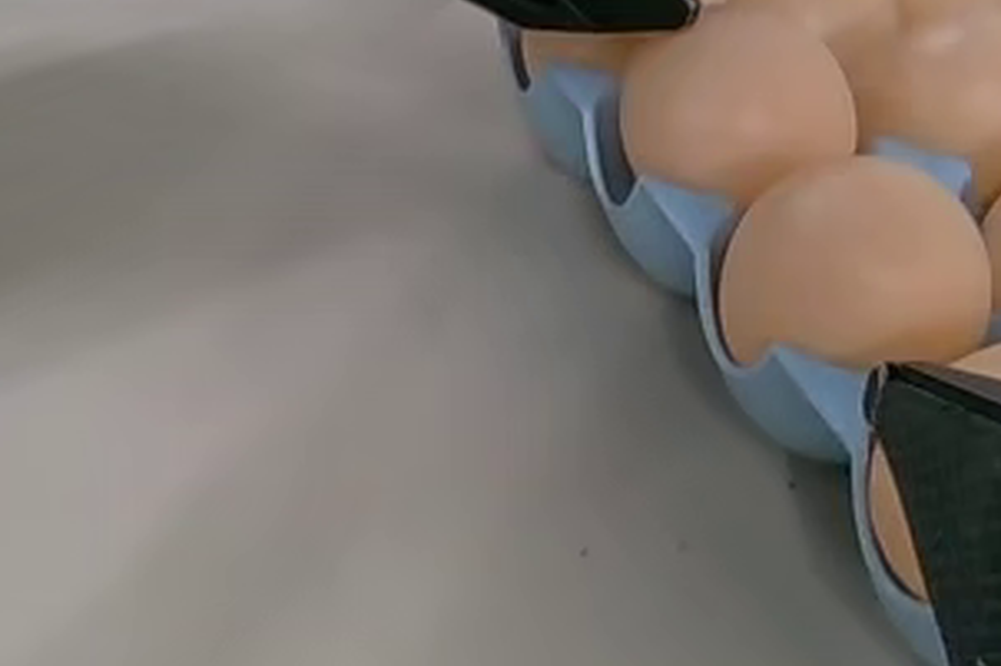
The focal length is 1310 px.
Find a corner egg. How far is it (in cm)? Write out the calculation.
Location: (737, 101)
Edges: (628, 158), (830, 57)
Size in the image = √((830 − 628)² + (158 − 57)²) = 226 px
Real size ≈ 4.4 cm
Distance from the camera = focal length × real size ÷ size in the image = 1310 × 4.4 ÷ 226 = 25.5 cm
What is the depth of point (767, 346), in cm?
21.3
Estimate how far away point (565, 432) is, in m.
0.241
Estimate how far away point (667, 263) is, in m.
0.247
